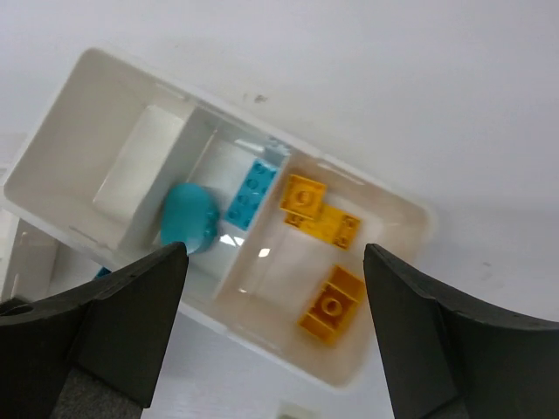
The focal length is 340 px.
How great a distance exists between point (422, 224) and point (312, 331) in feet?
0.400

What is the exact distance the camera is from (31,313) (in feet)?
0.239

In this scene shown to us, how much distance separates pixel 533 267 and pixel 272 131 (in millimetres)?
269

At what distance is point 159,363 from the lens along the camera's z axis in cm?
12.0

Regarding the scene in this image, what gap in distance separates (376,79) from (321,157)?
14.3cm

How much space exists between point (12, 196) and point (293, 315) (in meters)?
0.244

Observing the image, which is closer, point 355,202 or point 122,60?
point 122,60

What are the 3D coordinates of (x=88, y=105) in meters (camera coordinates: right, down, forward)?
(-0.164, -0.084, 0.280)

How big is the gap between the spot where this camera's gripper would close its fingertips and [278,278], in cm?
17.7

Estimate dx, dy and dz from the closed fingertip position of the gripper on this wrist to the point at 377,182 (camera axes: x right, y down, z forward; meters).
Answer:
(0.070, -0.036, 0.096)

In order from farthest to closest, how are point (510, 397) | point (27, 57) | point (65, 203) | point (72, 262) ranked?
point (27, 57) > point (72, 262) > point (65, 203) > point (510, 397)

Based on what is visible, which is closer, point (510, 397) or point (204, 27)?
point (510, 397)

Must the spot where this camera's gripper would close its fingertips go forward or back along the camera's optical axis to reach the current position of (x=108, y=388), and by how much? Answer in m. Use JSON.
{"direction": "back", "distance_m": 0.063}

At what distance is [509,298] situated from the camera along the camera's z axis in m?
0.311

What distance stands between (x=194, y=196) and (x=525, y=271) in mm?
308

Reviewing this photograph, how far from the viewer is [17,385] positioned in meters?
0.061

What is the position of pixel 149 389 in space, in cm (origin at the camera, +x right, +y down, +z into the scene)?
(-4.5, 6.0, 11.1)

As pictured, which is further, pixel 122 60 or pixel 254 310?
pixel 254 310

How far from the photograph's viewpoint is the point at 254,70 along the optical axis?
1.130ft

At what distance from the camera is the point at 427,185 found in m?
0.325

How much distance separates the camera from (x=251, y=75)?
0.344 metres

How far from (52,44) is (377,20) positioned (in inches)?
13.35

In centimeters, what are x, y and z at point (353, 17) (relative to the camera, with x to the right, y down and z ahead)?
(6.7, -19.2, 34.5)

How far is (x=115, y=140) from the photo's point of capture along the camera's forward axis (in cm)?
32.8

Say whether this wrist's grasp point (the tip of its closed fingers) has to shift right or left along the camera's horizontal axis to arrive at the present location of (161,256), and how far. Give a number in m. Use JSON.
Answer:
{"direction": "left", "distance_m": 0.040}

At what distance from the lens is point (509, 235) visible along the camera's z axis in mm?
317

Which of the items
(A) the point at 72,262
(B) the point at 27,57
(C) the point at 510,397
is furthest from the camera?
(B) the point at 27,57
